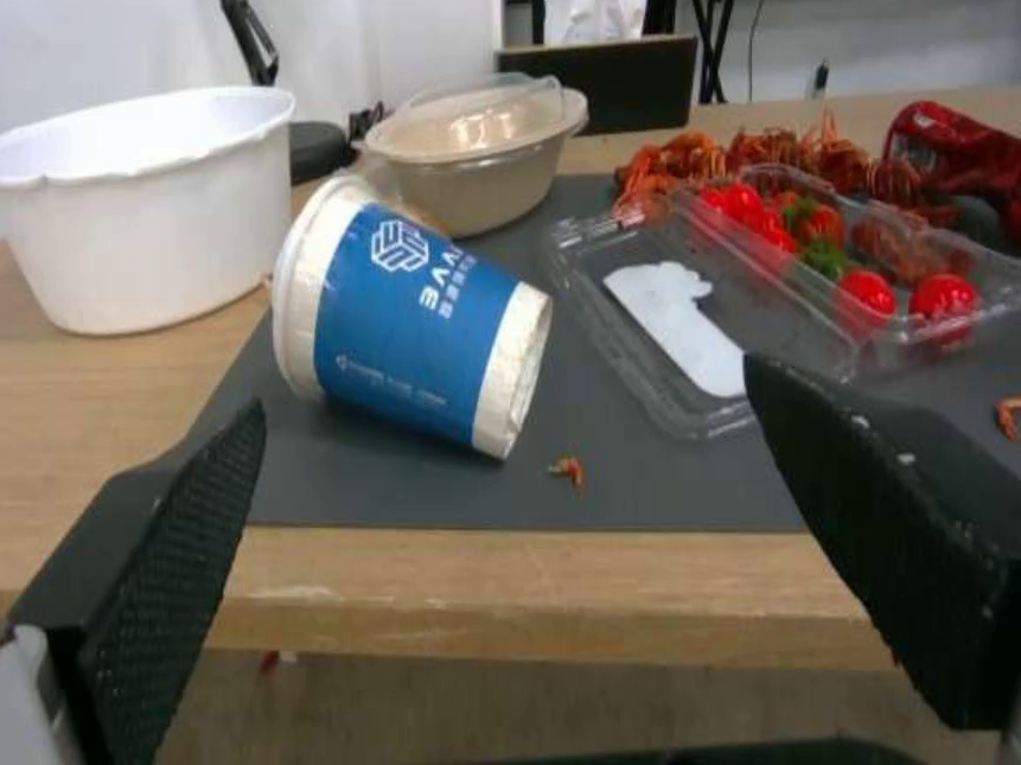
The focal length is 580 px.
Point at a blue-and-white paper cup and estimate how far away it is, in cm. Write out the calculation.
Position in the image: (395, 324)
Opposite edges: (275, 269), (542, 353)
Span in pixels = √((542 − 275)² + (353 − 269)²) = 280 px
True span ≈ 13.2 cm
Distance from the camera = focal length × true span / span in pixels = 580 × 13.2 / 280 = 27.3 cm
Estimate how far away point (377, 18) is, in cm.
73.2
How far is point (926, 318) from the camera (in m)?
0.278
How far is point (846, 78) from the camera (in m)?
2.564
